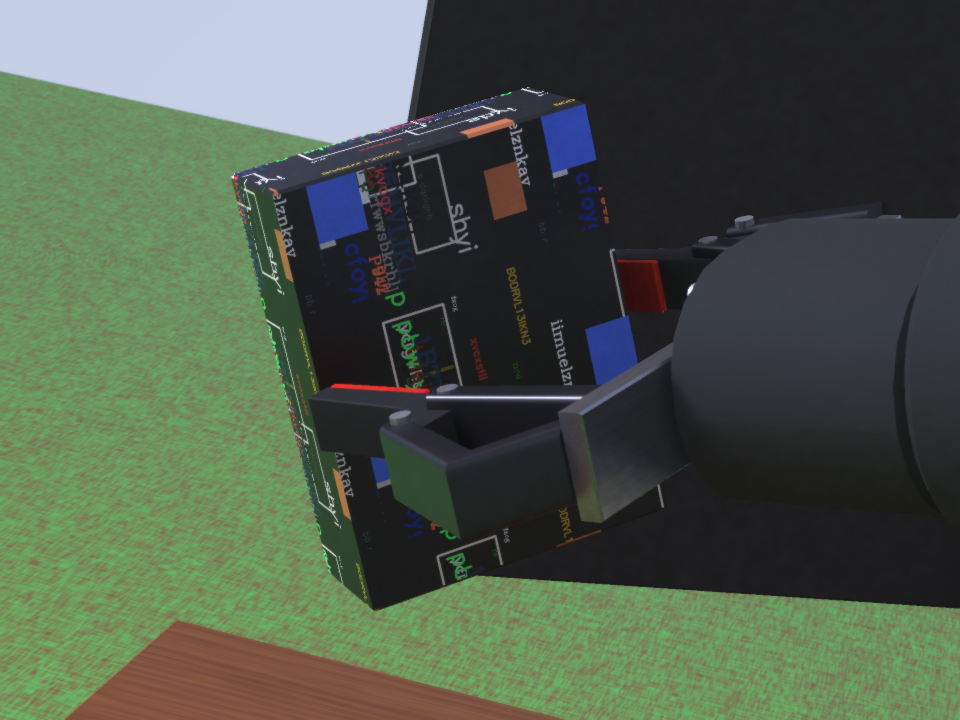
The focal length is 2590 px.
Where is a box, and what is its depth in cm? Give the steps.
Pixel: (435, 303)
Edge pixels: (284, 390), (625, 306)
Apparent span = √((625 − 284)² + (390 − 306)²) = 351 px
Actual span ≈ 8.0 cm
Distance = focal length × actual span ÷ apparent span = 2590 × 8.0 ÷ 351 = 59.0 cm
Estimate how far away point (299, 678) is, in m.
1.090
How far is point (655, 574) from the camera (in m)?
0.856
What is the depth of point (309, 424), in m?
0.588
